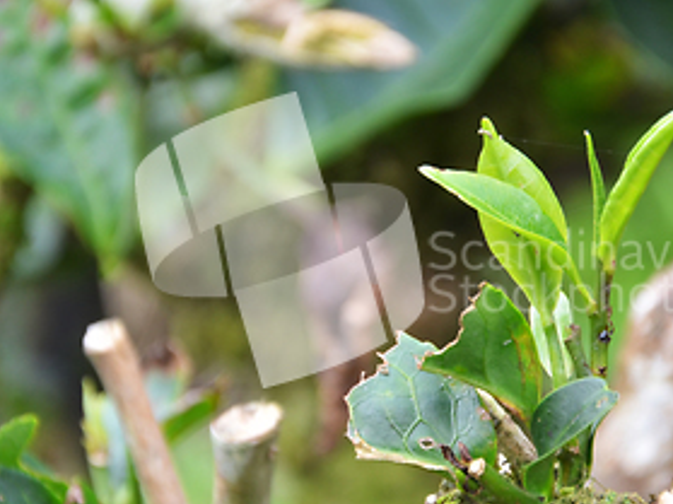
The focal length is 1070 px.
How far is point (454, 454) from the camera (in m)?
0.23
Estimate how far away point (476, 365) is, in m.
0.23
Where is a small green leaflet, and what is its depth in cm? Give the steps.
Position in the image: (495, 353)
Edge pixels: (466, 309), (531, 413)
Apparent size = sqrt((531 - 466)^2 + (413 - 309)^2) = 123 px
True size: about 2.6 cm
Distance from the camera = focal length * true size / apparent size = 1070 * 2.6 / 123 = 22.6 cm
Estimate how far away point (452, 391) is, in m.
0.23
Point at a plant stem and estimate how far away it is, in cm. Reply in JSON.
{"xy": [148, 456], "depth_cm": 29.0}
